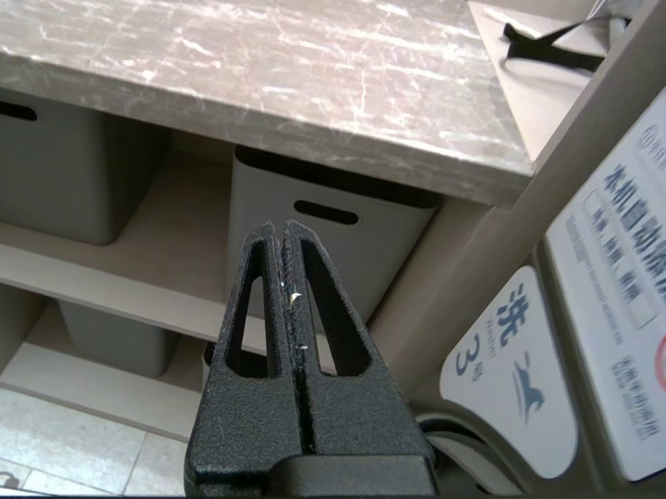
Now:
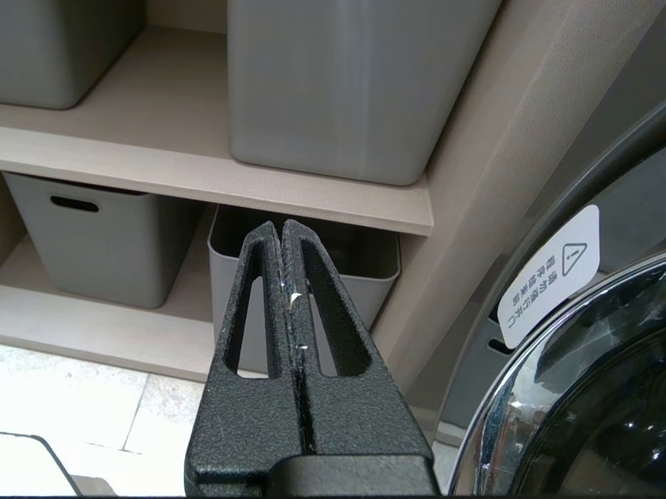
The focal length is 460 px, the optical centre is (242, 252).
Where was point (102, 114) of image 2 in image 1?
[132, 249]
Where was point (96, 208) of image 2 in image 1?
hidden
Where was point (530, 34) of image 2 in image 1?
[416, 292]
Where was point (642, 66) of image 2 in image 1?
[437, 377]
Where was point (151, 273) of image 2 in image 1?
[156, 353]
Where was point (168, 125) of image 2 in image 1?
[181, 264]
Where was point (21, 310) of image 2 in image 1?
[47, 368]
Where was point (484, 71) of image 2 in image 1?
[398, 289]
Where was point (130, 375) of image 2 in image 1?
[132, 432]
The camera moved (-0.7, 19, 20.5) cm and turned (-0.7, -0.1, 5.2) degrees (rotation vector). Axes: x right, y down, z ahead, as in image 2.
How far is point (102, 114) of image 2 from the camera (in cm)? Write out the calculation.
In image 1: (132, 249)
Lens distortion: small
Without the rotation = (132, 249) rotated by (0.7, 0.1, -5.2) degrees = (133, 253)
Shift in y = 253 - 114 = 139 px
Pixels from centre = 253 - 252 = 1 px
Depth = (focal length * move down - pixels from centre * move ahead) / shift = (460 * 19 - 1 * 20.5) / 139 = (8740 - 20.5) / 139 = 8719.5 / 139 = 62.7 cm
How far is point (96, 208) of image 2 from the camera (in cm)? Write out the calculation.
In image 1: hidden, so can't triangulate
Depth by eye: about 73.0 cm
